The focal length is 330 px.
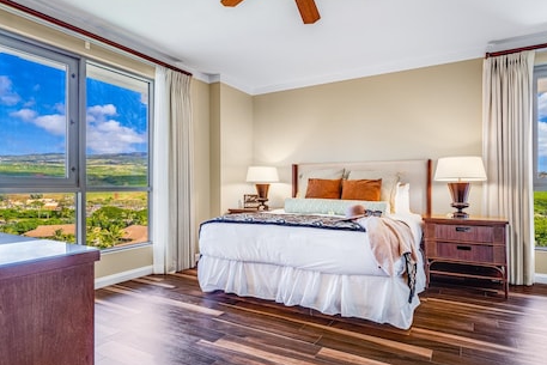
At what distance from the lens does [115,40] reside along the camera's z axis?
11.6 ft

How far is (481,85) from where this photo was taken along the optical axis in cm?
342

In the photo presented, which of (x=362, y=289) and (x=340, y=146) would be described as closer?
(x=362, y=289)

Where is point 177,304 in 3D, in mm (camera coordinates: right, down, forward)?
(-799, 1043, 2893)

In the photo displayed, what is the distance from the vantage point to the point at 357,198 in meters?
3.62

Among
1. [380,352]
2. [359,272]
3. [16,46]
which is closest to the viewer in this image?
[380,352]

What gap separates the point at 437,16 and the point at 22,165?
12.7 feet

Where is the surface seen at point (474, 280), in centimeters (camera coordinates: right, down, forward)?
(211, 103, 325)

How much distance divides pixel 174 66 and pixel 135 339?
9.95 feet

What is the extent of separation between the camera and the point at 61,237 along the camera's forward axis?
3370 mm

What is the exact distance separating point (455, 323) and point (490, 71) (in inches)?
103

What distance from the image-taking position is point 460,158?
3.04 m

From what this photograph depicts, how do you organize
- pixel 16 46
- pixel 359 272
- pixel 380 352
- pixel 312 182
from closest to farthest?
pixel 380 352
pixel 359 272
pixel 16 46
pixel 312 182

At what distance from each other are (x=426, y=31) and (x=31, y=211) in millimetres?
4033

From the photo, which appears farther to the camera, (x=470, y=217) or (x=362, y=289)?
(x=470, y=217)

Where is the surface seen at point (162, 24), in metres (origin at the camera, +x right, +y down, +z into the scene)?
(-1.03, -1.49, 3.25)

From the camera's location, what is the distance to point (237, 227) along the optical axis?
9.55 feet

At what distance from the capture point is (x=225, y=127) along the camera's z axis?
4.62 meters

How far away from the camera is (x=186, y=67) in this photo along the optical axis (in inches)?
171

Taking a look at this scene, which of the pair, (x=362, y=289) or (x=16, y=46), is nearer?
(x=362, y=289)

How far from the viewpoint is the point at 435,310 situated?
8.37ft

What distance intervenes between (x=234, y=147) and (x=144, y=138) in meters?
1.18

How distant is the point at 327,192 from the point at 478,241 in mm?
1676
